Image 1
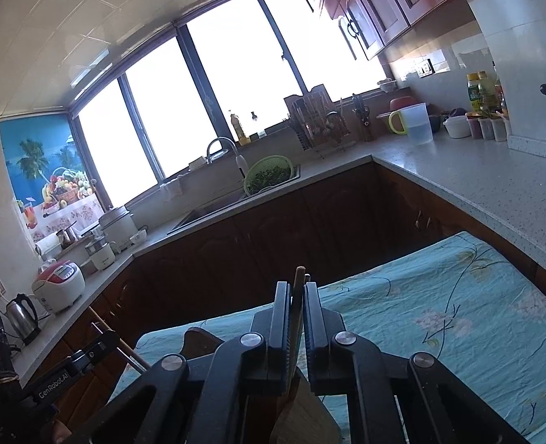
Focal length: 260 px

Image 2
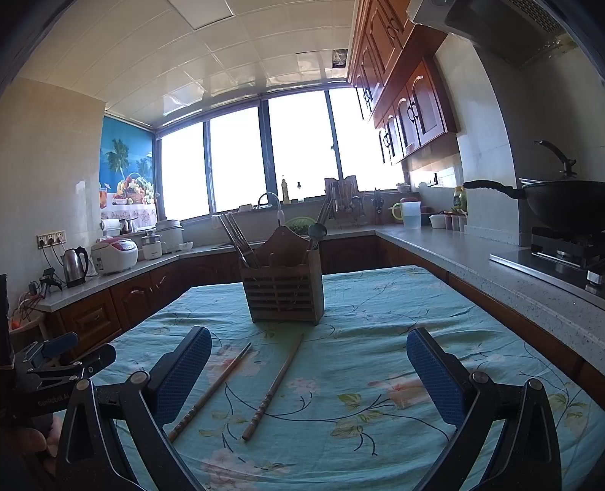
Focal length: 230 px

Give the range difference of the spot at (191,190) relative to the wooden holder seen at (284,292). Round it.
The spot at (191,190) sits 170 centimeters further back.

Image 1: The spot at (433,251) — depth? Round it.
Somewhere near 37 centimeters.

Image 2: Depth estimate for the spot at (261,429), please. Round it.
That's 17 centimeters.

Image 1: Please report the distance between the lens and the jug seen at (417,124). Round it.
Around 79 centimeters.

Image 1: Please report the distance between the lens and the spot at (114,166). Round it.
180 centimeters from the camera.

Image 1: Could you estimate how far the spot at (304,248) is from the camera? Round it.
Roughly 115 centimeters from the viewpoint.

